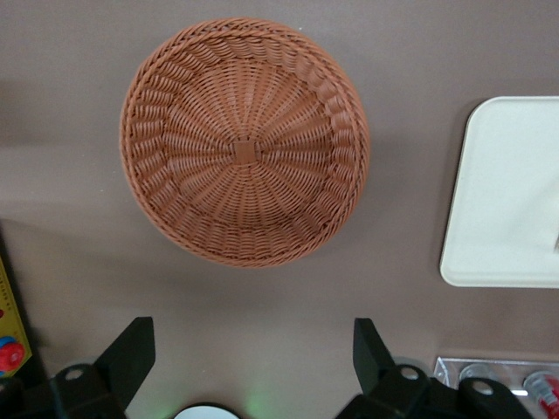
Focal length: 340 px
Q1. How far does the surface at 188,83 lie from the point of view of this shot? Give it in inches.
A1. 16.0 inches.

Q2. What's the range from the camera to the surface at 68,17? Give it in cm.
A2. 39.8 centimeters.

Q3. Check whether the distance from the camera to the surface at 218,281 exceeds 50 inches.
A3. No.

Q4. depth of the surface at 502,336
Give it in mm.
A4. 541 millimeters.

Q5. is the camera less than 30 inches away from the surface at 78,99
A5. Yes.

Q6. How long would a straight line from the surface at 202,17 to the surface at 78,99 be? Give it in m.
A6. 0.193 meters.

